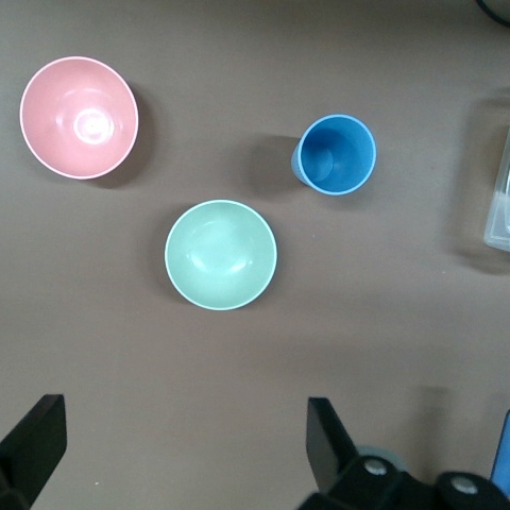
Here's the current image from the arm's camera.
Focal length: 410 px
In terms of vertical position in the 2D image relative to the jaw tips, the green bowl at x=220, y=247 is further up.
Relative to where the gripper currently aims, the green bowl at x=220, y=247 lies 2 cm right and 3 cm up.
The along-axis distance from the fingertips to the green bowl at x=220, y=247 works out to 39 cm.
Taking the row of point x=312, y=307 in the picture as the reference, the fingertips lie below it.
